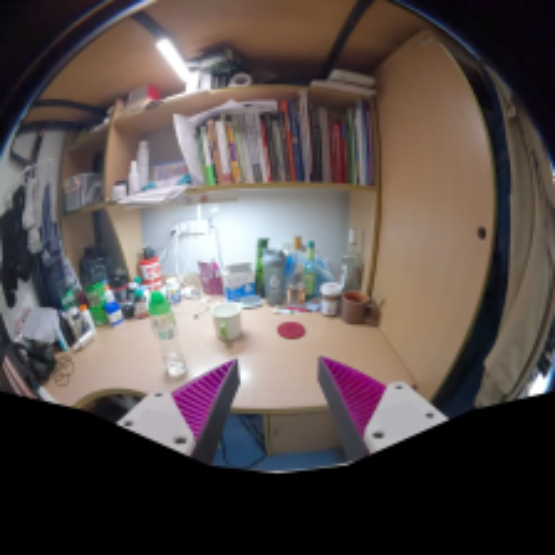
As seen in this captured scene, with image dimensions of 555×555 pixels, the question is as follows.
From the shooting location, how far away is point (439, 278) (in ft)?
1.28

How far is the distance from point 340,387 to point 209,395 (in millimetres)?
73

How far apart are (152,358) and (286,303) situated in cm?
54.0

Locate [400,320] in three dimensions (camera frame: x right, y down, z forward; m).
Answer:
(0.364, 0.132, 0.562)

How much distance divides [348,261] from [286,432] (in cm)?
73.4

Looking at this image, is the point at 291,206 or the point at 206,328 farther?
the point at 291,206

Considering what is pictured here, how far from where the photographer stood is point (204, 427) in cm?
7.4

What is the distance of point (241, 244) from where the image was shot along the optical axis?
1064 mm

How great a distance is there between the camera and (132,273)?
2.714 ft

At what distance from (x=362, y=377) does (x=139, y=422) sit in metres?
0.12

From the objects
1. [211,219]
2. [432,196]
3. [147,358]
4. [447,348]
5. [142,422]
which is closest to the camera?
[142,422]

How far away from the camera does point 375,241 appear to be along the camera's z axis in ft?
2.29

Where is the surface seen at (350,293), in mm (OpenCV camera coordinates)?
(271, 64, 776)

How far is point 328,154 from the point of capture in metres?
0.60

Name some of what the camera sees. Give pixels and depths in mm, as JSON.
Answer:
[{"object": "bookshelf", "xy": [273, 144], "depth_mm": 613}, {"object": "pale cup", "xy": [229, 320], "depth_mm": 613}, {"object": "desk", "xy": [273, 372], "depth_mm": 519}, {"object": "green cap", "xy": [159, 305], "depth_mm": 429}]

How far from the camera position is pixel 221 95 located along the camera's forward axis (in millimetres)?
505

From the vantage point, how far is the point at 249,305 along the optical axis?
2.750ft

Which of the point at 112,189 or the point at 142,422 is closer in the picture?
the point at 142,422
